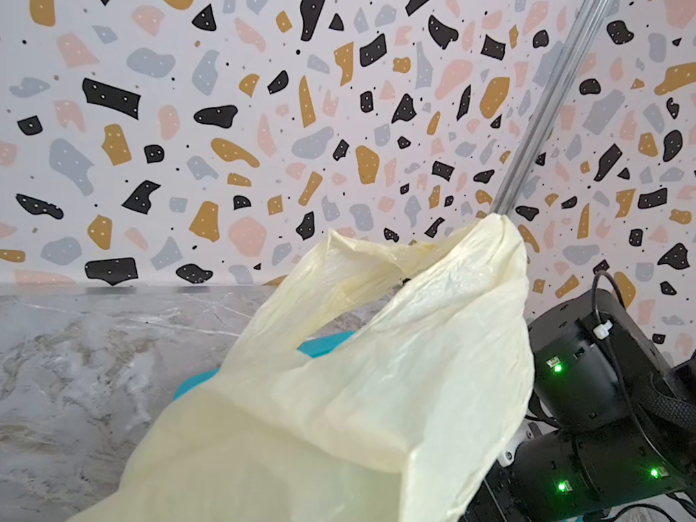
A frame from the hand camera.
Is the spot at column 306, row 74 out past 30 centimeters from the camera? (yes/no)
yes
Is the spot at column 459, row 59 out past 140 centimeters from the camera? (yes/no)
no
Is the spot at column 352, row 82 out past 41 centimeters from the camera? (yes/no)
yes
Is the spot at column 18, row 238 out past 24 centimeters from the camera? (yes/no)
yes
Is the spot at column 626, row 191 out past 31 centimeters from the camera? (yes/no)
yes
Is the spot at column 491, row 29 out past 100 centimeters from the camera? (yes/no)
no
